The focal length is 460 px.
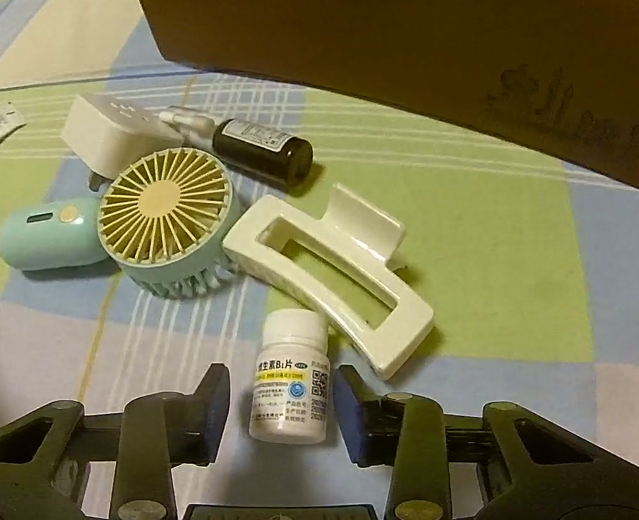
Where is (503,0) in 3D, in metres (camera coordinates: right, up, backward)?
(0.081, 0.111, -0.170)

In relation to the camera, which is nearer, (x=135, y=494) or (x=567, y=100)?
(x=135, y=494)

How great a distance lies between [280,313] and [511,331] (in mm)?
99

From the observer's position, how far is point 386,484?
0.16 m

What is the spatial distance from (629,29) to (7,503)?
0.24 metres

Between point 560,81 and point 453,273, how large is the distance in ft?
0.35

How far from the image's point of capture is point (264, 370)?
163mm

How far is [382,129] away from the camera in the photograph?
25.0 cm

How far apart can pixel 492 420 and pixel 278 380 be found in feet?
0.29

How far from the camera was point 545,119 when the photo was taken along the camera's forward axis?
216mm

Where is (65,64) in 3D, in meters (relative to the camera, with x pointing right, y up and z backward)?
(-0.197, 0.156, -0.310)

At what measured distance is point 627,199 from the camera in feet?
0.71

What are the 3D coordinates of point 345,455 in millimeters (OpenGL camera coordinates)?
(11, -75, -171)

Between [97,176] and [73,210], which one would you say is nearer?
[73,210]

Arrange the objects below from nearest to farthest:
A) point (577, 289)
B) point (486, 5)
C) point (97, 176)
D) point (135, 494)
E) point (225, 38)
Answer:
point (135, 494) → point (486, 5) → point (577, 289) → point (97, 176) → point (225, 38)

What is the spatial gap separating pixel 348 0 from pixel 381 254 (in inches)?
4.91

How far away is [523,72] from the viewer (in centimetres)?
19.8

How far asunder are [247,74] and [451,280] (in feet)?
0.59

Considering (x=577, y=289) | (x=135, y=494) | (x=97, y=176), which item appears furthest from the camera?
(x=97, y=176)

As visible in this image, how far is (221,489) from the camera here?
6.52 inches

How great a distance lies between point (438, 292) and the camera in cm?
20.2

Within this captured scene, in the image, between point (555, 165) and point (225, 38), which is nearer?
point (555, 165)

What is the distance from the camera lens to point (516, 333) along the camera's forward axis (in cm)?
19.0
